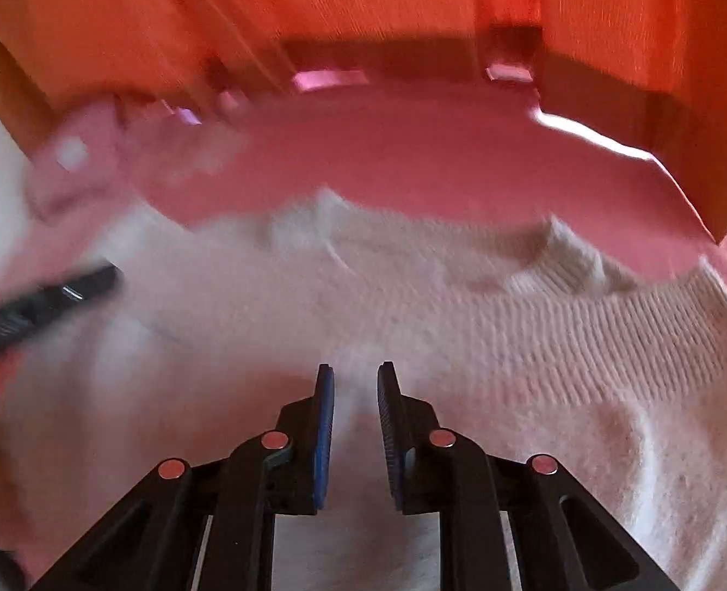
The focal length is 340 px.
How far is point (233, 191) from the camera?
0.294 metres

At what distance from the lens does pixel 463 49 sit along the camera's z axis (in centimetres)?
27.3

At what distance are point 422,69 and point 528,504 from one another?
387 mm

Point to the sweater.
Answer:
(541, 362)

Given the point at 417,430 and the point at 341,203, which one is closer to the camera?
the point at 417,430

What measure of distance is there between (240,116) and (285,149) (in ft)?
0.386

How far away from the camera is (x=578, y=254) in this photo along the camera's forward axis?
0.184m

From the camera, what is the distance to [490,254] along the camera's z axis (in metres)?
0.206

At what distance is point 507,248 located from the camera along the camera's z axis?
20.6 centimetres

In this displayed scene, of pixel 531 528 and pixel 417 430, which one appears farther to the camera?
pixel 417 430

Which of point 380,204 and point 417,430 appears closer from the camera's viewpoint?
point 417,430

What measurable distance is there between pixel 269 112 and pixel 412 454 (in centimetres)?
39.4

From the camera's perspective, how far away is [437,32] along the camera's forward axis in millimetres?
254

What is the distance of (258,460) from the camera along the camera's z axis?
0.230 feet

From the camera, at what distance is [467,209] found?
23.7 centimetres

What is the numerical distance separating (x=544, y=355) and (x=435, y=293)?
0.075m

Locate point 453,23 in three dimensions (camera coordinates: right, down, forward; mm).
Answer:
(93, -267, 241)

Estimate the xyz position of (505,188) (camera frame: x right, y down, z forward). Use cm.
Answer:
(11.5, -8.6, 24.3)
